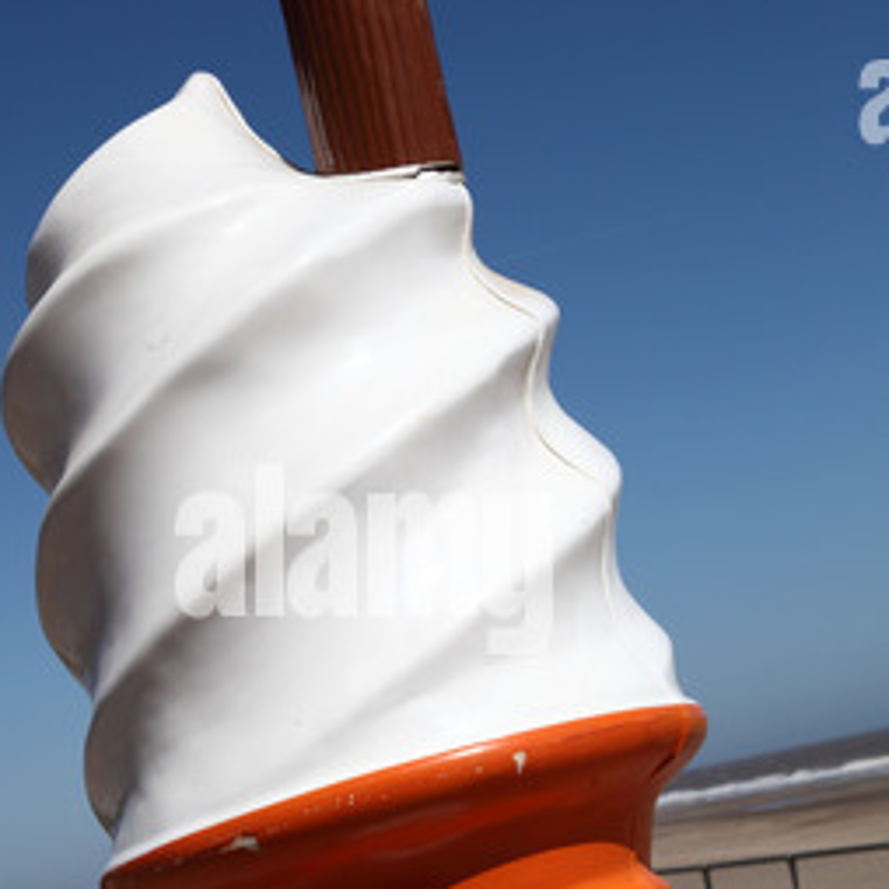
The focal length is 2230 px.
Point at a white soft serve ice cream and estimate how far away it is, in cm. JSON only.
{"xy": [299, 481], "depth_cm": 204.1}
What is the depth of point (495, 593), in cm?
203.6
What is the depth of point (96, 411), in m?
2.153
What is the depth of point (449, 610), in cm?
201.7
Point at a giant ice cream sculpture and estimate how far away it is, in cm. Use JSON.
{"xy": [372, 694], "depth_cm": 199.0}
